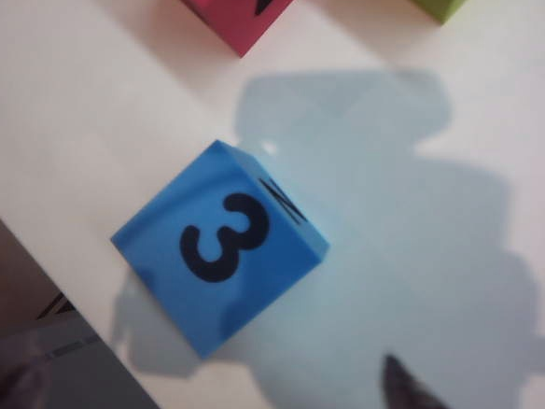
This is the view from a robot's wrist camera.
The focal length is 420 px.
Along the approach direction, how far is the blue cube at x=218, y=247 past the fingertips? [cm]
4
